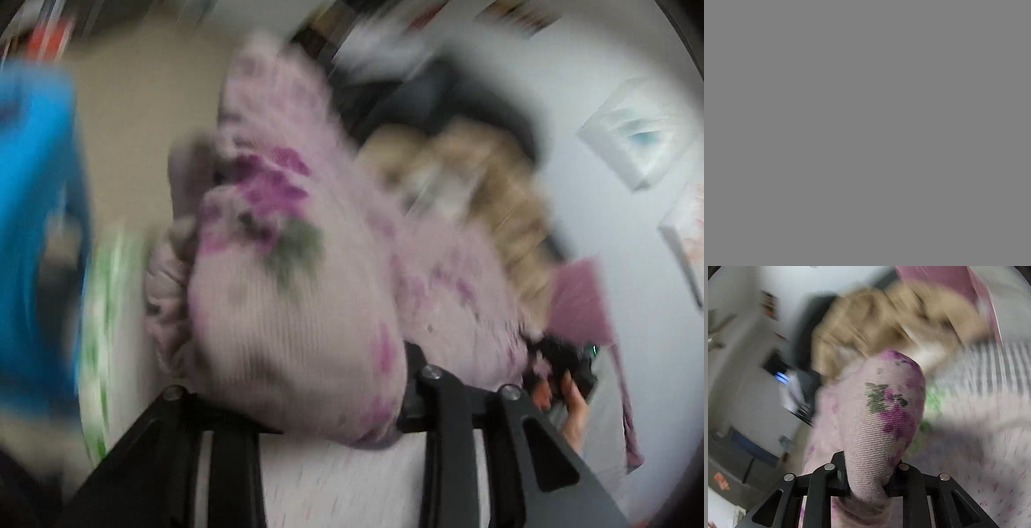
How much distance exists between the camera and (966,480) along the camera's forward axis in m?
0.162

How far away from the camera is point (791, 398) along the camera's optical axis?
0.918 meters

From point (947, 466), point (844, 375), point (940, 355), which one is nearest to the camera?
point (947, 466)

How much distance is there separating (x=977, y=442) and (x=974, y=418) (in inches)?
2.05

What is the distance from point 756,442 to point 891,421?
10.545ft

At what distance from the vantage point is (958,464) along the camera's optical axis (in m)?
0.205

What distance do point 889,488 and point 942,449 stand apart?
0.254m

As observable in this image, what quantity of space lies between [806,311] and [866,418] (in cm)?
86.3

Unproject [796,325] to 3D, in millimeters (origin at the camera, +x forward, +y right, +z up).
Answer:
(660, -440, 445)

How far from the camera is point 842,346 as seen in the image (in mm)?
619

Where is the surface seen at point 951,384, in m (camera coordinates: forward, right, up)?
(0.314, 0.218, 0.037)

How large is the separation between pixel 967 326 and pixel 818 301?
0.773 m

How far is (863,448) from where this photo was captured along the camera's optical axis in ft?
0.231

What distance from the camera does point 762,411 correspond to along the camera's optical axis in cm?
225.7

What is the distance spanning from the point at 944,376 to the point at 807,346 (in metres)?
0.683

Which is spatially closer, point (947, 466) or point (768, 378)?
point (947, 466)

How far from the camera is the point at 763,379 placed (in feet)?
7.543

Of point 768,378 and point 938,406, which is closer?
point 938,406

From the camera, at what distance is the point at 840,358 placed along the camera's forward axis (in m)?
0.636

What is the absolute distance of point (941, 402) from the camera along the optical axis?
1.000 ft

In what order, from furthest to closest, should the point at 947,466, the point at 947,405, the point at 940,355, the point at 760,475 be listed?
1. the point at 760,475
2. the point at 940,355
3. the point at 947,405
4. the point at 947,466

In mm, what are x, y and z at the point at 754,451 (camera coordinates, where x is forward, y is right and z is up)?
(1826, -2319, -1052)

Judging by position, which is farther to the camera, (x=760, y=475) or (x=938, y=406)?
(x=760, y=475)
